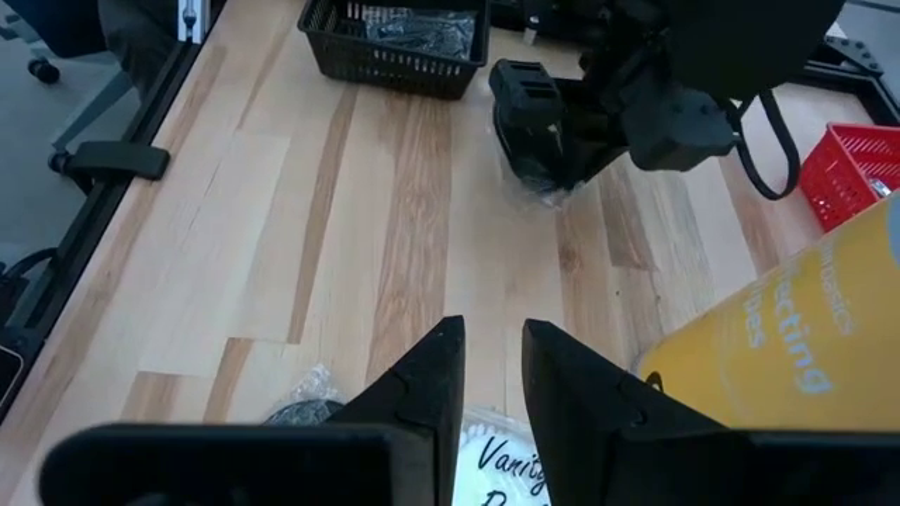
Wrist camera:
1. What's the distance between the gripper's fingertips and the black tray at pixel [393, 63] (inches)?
About 13.2 in from the black tray at pixel [393, 63].
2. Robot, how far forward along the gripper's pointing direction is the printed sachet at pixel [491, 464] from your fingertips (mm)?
97 mm in the pointing direction.
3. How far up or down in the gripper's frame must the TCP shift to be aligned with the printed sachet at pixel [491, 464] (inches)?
The gripper's vertical error to the printed sachet at pixel [491, 464], expressed in its own frame, is 5.5 in down.
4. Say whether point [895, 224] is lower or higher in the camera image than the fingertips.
In the camera image, point [895, 224] appears higher than the fingertips.
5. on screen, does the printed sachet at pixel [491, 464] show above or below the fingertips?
In the picture, the printed sachet at pixel [491, 464] is below the fingertips.
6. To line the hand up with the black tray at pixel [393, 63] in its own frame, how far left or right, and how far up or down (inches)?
In the gripper's own frame, pointing the fingers straight at the black tray at pixel [393, 63] calls for a shift of 2.4 in left and 2.8 in up.
